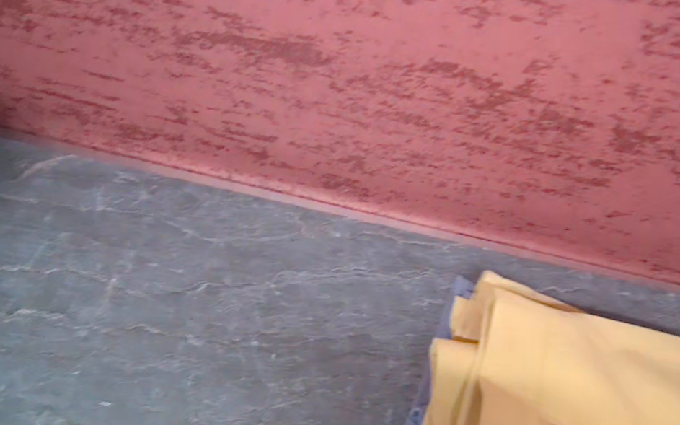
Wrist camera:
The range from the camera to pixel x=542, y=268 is 43.6 cm.
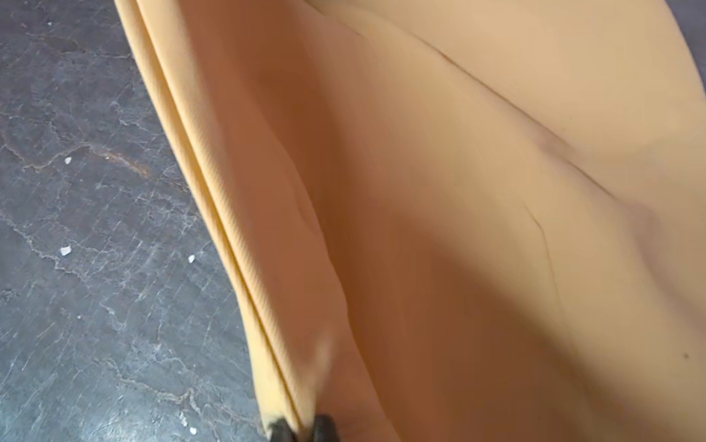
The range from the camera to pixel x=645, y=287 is 24.2 cm.
